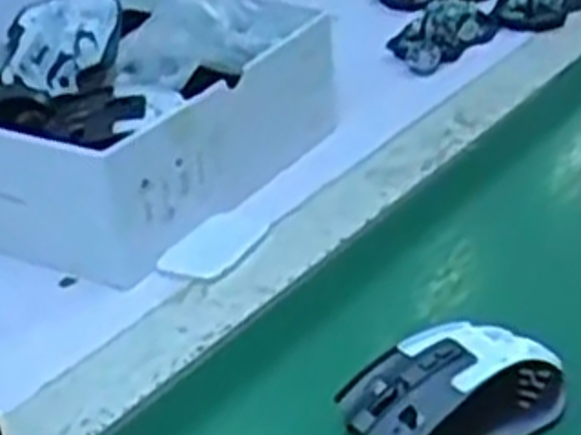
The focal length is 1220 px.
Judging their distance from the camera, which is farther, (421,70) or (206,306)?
(421,70)

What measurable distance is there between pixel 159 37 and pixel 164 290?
0.211 m

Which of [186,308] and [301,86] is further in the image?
[301,86]

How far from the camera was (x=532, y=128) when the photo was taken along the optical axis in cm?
85.2

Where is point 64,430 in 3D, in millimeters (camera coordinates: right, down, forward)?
(-112, 106, 608)

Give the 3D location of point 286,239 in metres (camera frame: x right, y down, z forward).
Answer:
(-0.002, 0.014, 0.750)

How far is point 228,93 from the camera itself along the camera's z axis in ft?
2.495

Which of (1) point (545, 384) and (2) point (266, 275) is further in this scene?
(2) point (266, 275)

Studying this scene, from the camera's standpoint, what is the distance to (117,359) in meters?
0.666

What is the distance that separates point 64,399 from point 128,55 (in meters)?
0.304

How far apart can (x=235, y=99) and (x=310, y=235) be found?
0.097 metres

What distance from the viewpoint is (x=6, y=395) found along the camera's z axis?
2.097 ft

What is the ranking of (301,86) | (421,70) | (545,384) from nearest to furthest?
(545,384), (301,86), (421,70)

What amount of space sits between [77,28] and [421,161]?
0.846 ft

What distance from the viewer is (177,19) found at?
0.840 metres

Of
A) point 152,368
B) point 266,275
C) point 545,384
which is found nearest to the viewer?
point 545,384

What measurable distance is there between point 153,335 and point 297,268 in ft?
0.318

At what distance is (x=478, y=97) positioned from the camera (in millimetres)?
875

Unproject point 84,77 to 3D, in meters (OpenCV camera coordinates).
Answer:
(-0.132, -0.090, 0.806)

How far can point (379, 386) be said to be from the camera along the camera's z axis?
581mm

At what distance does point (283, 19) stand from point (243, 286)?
8.91 inches

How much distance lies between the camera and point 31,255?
0.753 m

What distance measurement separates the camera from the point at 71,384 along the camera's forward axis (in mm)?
648
